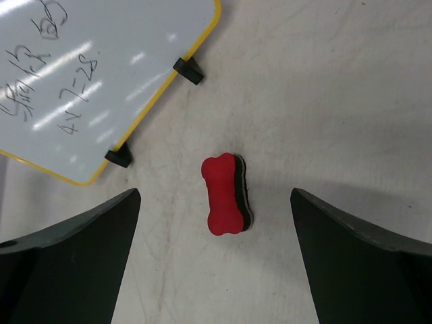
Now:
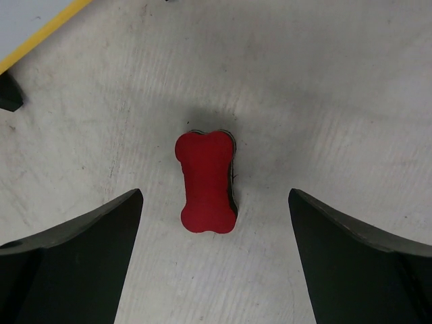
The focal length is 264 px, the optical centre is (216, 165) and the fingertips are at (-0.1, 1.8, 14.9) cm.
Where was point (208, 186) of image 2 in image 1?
[222, 194]
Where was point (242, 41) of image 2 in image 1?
[241, 94]
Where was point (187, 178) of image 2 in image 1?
[209, 191]
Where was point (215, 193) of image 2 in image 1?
[227, 198]
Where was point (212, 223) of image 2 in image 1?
[228, 225]
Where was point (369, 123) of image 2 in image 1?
[341, 124]
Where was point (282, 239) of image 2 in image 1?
[292, 244]
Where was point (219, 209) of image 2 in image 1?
[231, 212]
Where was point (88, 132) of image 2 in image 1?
[161, 174]
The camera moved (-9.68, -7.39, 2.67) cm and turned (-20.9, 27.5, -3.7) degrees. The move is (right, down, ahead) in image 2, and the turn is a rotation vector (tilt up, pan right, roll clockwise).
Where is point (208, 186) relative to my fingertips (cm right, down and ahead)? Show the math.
Match in image 1: (222, 194)
Lens distortion: small
Corrected for the turn = (222, 194) rotated by (20.9, -27.5, 3.7) degrees = (84, 87)
Parallax in x = 84 − 208 = -124 px
Pixels from centre = 84 − 216 = -132 px
Depth = (focal length × move right − pixels from centre × move ahead) / parallax = (264 × (-9.68) − (-132) × 2.67) / (-124) = (-2555.52 − (-352.44)) / (-124) = -2203.08 / (-124) = 17.8 cm
Right of the camera = (x − centre x) × depth / focal length = (208 − 216) × 17.8 / 264 = -0.5 cm
Down from the camera = (y − centre y) × depth / focal length = (186 − 165) × 17.8 / 264 = 1.4 cm
From the fingertips = (right, down, depth) − fingertips = (-0.5, 1.4, 17.8) − (-0.1, 1.8, 14.9) = (-0.4, -0.4, 2.9) cm
Would the fingertips close on that exact spot? no
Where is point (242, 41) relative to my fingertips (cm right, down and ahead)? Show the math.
Match in image 1: (241, 94)
Lens distortion: small
Corrected for the turn = (241, 94) rotated by (20.9, -27.5, 3.7) degrees = (109, -42)
Parallax in x = 109 − 242 = -133 px
Pixels from centre = 109 − 216 = -107 px
Depth = (focal length × move right − pixels from centre × move ahead) / parallax = (264 × (-9.68) − (-107) × 2.67) / (-133) = (-2555.52 − (-285.69)) / (-133) = -2269.83 / (-133) = 17.1 cm
Right of the camera = (x − centre x) × depth / focal length = (242 − 216) × 17.1 / 264 = 1.7 cm
Down from the camera = (y − centre y) × depth / focal length = (41 − 165) × 17.1 / 264 = -8.0 cm
From the fingertips = (right, down, depth) − fingertips = (1.7, -8.0, 17.1) − (-0.1, 1.8, 14.9) = (1.8, -9.8, 2.2) cm
Would the fingertips close on that exact spot? no
